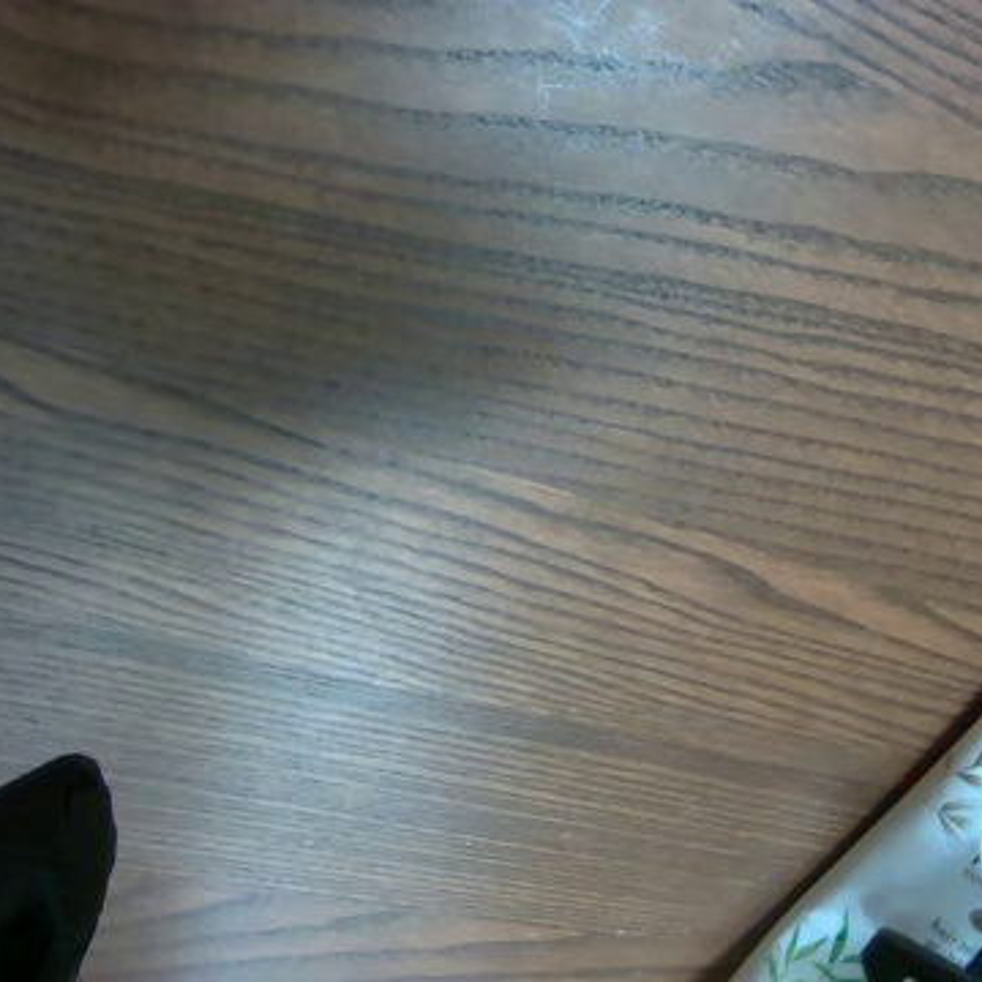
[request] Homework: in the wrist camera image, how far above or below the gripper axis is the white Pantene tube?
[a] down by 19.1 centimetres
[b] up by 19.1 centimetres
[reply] [a] down by 19.1 centimetres
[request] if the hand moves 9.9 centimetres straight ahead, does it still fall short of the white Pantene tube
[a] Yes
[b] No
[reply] [a] Yes
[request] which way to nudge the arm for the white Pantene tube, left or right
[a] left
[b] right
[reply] [b] right
